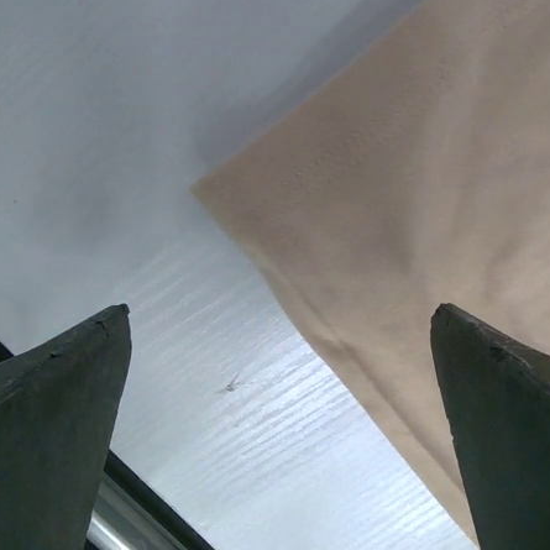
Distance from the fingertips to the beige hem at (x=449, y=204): 6.7 cm.
